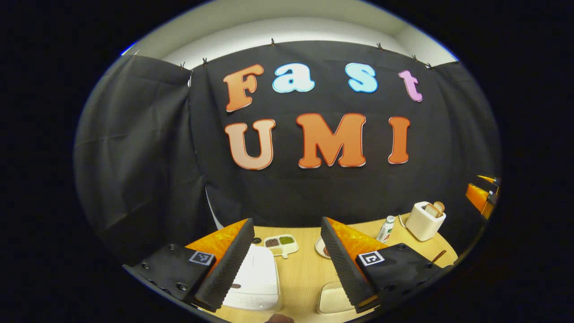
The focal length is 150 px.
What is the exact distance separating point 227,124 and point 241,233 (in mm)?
856

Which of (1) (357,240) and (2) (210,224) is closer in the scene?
(1) (357,240)

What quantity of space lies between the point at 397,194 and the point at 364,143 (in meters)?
0.411

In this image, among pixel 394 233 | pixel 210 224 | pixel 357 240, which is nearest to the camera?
pixel 357 240

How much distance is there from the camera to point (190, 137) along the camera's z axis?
854 mm

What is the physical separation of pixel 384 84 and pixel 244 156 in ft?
3.122

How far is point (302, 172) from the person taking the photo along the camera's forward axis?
2.488ft

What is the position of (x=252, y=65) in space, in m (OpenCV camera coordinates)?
(-0.212, -0.704, 0.697)

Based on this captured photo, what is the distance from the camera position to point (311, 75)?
0.630 meters

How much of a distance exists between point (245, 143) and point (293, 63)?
0.622 meters

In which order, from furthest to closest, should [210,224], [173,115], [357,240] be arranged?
[210,224] → [173,115] → [357,240]

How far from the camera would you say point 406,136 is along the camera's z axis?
564mm

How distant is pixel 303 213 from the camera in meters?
0.808

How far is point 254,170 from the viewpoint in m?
0.829

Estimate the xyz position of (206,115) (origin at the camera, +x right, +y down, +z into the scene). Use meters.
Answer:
(-0.552, -0.372, 0.839)

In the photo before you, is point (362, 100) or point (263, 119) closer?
point (362, 100)

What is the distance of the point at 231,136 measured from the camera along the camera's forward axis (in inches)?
32.60

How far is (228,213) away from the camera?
3.224ft

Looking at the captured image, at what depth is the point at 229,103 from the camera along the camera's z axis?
788 millimetres

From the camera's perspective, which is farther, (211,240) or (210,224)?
(210,224)

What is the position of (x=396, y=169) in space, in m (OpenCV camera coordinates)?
(0.607, 0.039, 0.620)

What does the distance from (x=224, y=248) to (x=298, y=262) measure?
558 millimetres

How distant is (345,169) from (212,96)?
1003mm
